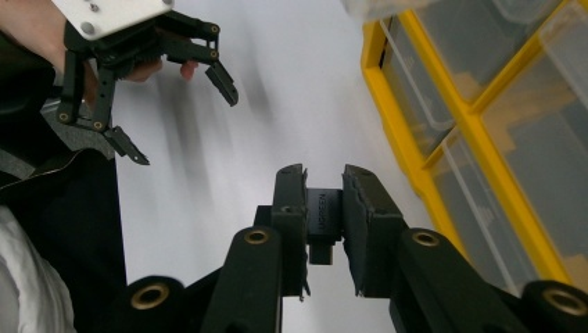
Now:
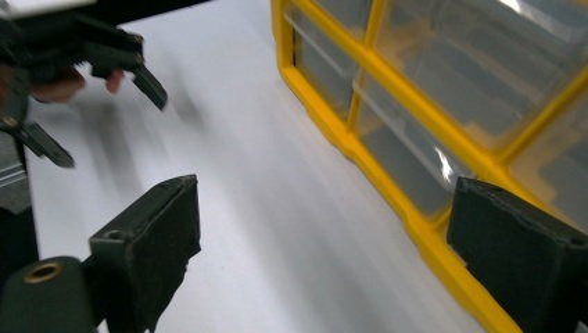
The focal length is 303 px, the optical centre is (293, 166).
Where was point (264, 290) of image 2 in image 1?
[302, 310]
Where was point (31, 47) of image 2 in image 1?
[116, 47]
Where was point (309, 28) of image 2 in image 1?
[408, 49]
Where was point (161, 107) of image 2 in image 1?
[232, 104]
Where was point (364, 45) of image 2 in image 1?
[470, 107]
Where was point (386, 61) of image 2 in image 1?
[490, 139]
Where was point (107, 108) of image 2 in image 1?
[181, 85]
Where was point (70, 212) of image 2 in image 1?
[145, 191]
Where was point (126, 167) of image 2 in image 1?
[195, 153]
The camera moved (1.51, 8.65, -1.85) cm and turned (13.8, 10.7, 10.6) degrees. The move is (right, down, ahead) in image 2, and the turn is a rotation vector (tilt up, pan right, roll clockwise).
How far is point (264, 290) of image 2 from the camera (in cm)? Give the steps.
Match in image 1: (302, 310)
Lens distortion: small
Corrected for the turn = (302, 310) rotated by (-13.8, -10.7, -10.6) degrees = (280, 414)
Disparity in y = 414 - 290 = 124 px
Pixels from centre = 414 - 166 = 248 px
Depth = (focal length · move down - pixels from centre · move ahead) / disparity = (303 · 8.65 - 248 · (-1.85)) / 124 = (2620.95 - (-458.8)) / 124 = 3079.75 / 124 = 24.8 cm
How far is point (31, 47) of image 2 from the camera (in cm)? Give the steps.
Match in image 1: (116, 47)
Lens distortion: small
Corrected for the turn = (116, 47) rotated by (-13.8, -10.7, -10.6) degrees = (28, 156)
Disparity in y = 156 - 47 = 109 px
Pixels from centre = 156 - 166 = -10 px
Depth = (focal length · move down - pixels from centre · move ahead) / disparity = (303 · 8.65 - (-10) · (-1.85)) / 109 = (2620.95 - 18.5) / 109 = 2602.45 / 109 = 23.9 cm
